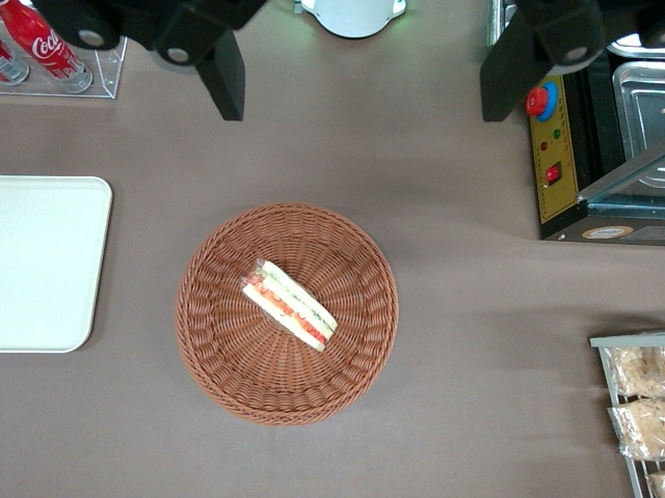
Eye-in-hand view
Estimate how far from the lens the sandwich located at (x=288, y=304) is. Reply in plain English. The sandwich located at (x=288, y=304) sits about 19.4 inches away.
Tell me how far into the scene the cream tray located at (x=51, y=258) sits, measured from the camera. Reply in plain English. The depth is 23.3 inches.
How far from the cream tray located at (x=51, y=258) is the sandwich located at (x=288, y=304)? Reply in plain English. That's roughly 14.9 inches.
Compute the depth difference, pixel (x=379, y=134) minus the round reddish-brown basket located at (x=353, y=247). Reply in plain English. Pixel (x=379, y=134) sits 3.6 inches further back.
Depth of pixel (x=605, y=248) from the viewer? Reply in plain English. Roughly 24.6 inches from the viewpoint.
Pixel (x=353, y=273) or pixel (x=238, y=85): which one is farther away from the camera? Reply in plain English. The more distant is pixel (x=353, y=273).
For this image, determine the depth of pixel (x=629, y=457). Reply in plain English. That's 20.7 inches.
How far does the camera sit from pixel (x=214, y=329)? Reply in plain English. Approximately 22.1 inches.
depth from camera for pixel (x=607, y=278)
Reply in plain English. 24.0 inches.
